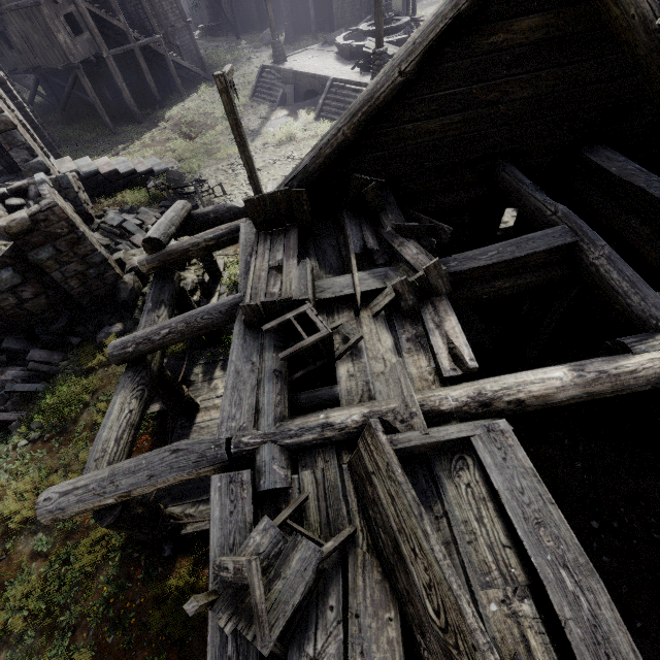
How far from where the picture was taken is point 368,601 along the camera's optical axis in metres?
2.40

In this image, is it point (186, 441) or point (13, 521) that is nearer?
point (186, 441)

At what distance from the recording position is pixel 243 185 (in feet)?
49.0

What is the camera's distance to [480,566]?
2551 millimetres

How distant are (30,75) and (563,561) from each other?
47318 mm

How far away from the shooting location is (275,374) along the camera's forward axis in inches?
151

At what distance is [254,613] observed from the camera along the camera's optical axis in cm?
206

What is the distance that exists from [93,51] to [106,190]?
12944mm

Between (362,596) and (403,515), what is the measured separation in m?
0.70

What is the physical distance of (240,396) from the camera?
3705 mm

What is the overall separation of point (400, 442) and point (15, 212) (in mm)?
9968

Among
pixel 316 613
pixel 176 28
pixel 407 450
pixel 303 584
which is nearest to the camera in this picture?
pixel 303 584

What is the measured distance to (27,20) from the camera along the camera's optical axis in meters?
19.6

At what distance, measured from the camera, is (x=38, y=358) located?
8758 mm

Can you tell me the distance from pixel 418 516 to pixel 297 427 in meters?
1.45

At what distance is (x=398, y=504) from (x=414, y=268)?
3255 mm

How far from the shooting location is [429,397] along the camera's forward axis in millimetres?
3361

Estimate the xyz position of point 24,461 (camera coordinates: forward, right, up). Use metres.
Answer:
(6.87, -6.37, -2.74)

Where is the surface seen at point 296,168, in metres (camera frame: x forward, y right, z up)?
(5.75, -0.58, 2.81)

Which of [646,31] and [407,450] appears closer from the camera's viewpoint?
[407,450]

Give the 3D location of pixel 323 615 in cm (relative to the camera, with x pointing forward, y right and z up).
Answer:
(233, -5, -202)

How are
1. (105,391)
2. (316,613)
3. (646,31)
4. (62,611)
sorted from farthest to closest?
(105,391) > (62,611) > (646,31) > (316,613)

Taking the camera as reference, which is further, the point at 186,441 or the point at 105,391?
the point at 105,391
